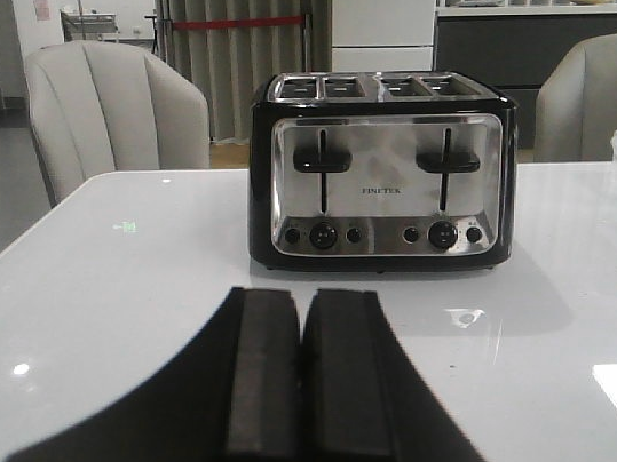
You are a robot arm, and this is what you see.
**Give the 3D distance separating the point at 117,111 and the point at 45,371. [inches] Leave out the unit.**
48.1

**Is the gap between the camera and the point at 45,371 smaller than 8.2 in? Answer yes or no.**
No.

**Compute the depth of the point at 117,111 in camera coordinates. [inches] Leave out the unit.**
60.4

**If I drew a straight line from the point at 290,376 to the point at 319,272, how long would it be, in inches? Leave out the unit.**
19.4

